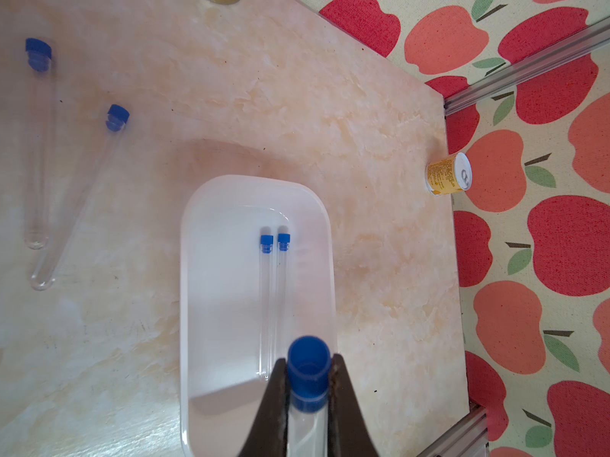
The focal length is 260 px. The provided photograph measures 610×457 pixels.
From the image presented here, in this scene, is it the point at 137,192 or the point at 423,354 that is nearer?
the point at 137,192

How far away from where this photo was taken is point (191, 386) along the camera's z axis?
0.26m

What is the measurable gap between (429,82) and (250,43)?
1.578 feet

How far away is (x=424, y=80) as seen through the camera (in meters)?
0.62

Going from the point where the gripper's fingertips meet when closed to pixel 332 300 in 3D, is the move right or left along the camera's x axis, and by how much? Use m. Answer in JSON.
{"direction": "right", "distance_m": 0.032}

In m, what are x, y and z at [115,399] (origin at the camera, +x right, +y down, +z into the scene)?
(-0.168, 0.142, 0.225)

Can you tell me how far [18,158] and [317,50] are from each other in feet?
1.28

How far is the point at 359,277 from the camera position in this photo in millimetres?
420

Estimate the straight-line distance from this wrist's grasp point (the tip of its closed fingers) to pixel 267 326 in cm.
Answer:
23.1

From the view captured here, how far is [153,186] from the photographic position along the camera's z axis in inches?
10.08

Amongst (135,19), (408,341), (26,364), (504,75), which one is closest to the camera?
(26,364)

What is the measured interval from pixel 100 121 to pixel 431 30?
0.56m

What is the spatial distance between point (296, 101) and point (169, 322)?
0.31m

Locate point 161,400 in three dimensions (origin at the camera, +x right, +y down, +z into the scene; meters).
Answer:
(-0.138, 0.154, 0.245)

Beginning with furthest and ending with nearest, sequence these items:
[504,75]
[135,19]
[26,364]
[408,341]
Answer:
[504,75], [408,341], [135,19], [26,364]

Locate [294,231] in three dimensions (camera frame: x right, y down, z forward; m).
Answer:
(-0.015, 0.003, 0.337)

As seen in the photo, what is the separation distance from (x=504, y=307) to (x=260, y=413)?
0.73 meters

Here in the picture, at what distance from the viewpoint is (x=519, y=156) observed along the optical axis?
1.957ft

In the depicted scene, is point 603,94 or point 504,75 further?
point 504,75

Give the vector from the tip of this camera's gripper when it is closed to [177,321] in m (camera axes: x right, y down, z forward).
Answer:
(-0.128, 0.040, 0.163)

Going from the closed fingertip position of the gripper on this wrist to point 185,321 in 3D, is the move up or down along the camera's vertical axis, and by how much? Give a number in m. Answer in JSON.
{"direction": "down", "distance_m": 0.021}

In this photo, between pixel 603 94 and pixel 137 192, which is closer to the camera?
pixel 137 192

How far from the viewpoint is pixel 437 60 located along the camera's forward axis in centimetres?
56.0

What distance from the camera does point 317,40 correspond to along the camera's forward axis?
0.41 m

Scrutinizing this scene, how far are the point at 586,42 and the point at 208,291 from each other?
31.35 inches

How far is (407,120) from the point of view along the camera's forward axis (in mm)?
549

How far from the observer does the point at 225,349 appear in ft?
0.93
